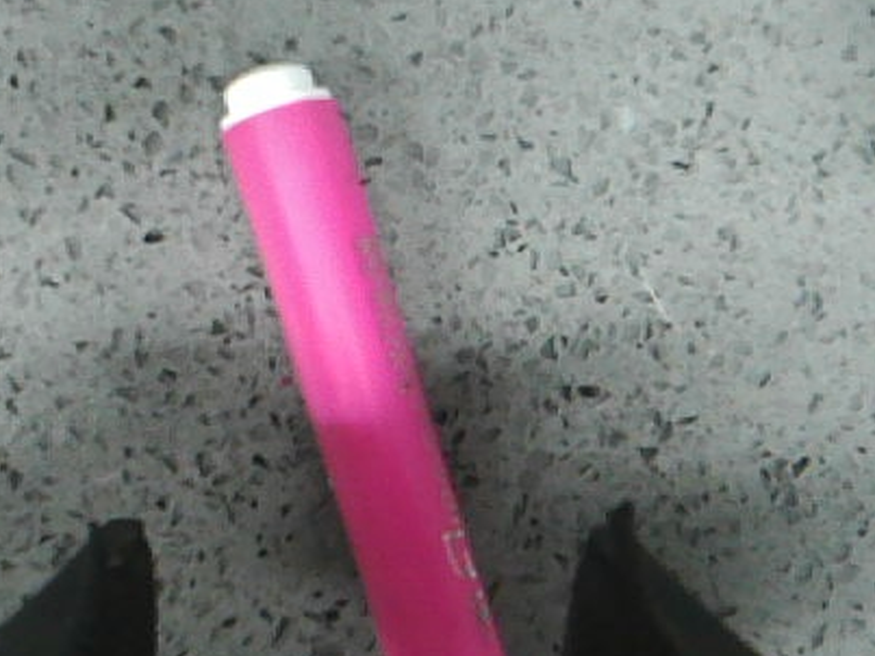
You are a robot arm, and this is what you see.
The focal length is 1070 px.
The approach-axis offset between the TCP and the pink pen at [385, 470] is 2.1 cm.
